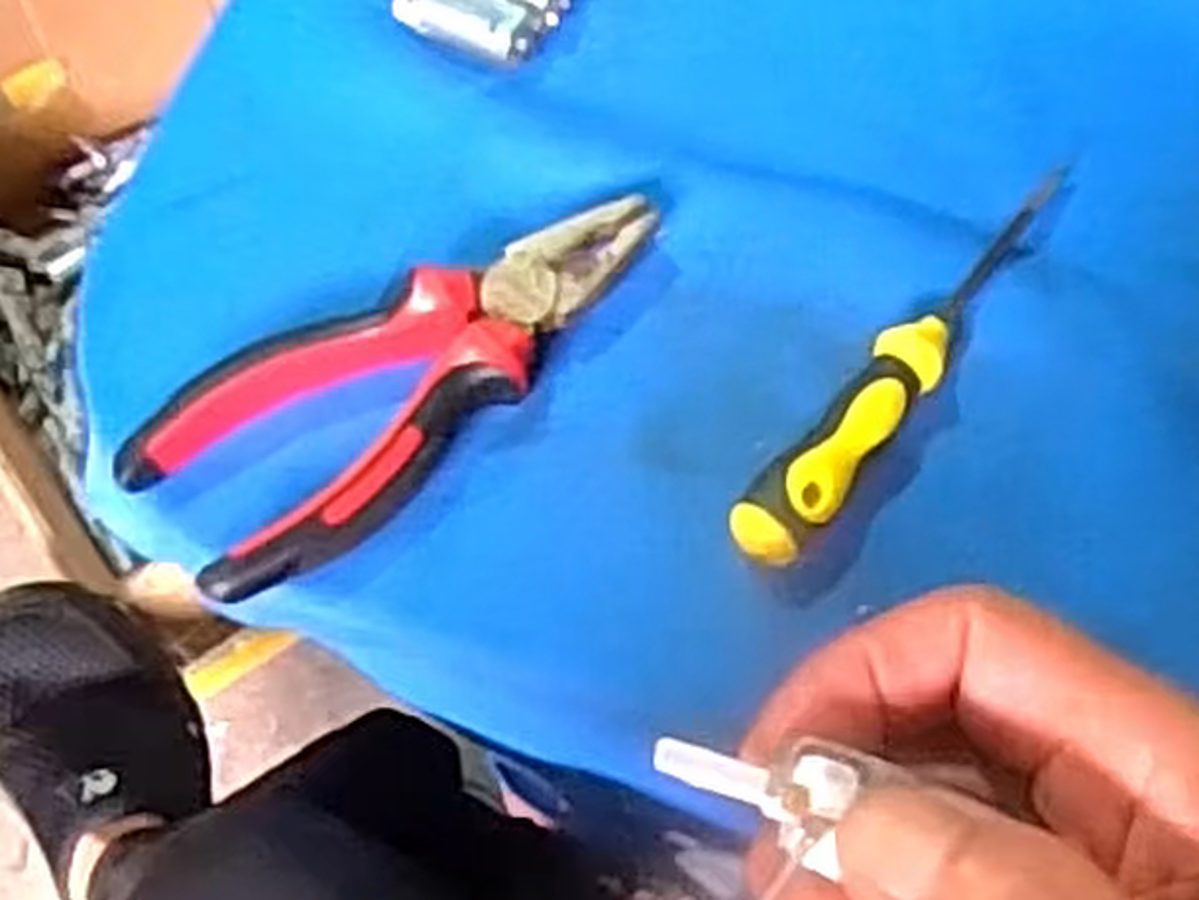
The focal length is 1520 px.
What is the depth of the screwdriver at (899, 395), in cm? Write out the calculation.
Opposite edges: (1070, 173), (745, 562)
Actual size parallel to the image plane ≈ 14.1 cm
Size in the image = √((1070 − 745)² + (562 − 173)²) = 507 px
Distance = focal length × actual size ÷ size in the image = 1520 × 14.1 ÷ 507 = 42.3 cm
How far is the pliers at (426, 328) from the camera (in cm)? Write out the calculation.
Opposite edges: (117, 483), (660, 211)
Actual size parallel to the image plane ≈ 16.5 cm
Size in the image = √((660 − 117)² + (483 − 211)²) = 607 px
Distance = focal length × actual size ÷ size in the image = 1520 × 16.5 ÷ 607 = 41.3 cm
